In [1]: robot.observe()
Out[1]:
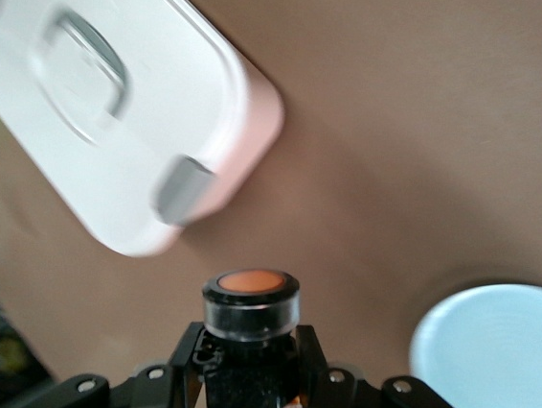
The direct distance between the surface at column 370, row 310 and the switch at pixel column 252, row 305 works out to thirty-four centimetres.
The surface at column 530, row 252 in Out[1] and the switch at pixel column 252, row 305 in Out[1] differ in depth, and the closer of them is the switch at pixel column 252, row 305 in Out[1].
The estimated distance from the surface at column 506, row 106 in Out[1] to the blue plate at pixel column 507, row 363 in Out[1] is twenty-five centimetres.
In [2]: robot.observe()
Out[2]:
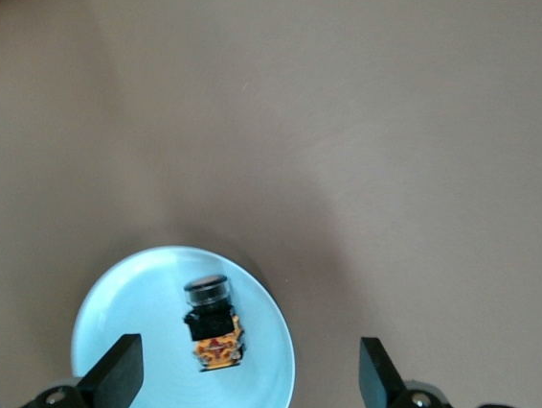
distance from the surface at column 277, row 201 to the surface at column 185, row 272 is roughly nine centimetres
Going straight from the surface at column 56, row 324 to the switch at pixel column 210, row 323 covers fifteen centimetres.
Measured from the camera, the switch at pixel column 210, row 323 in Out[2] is twenty-eight centimetres away.
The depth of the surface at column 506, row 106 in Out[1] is thirty-four centimetres.
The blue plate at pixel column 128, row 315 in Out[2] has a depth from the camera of thirty-one centimetres.
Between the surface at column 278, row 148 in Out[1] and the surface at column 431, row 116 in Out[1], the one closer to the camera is the surface at column 431, row 116 in Out[1].
